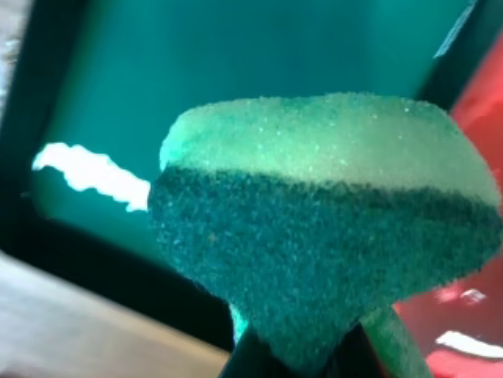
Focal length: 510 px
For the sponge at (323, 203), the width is 4 centimetres.
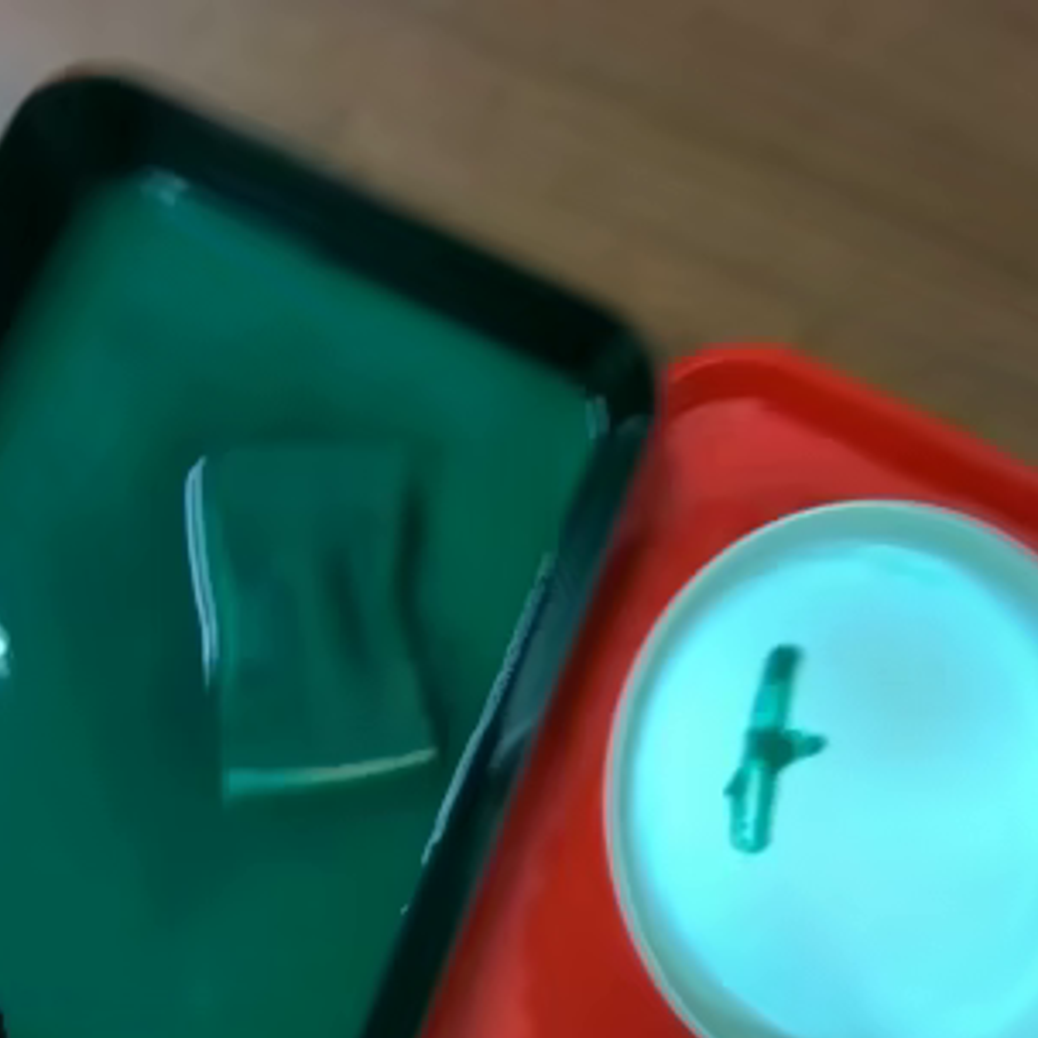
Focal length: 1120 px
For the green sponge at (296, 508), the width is 6 centimetres.
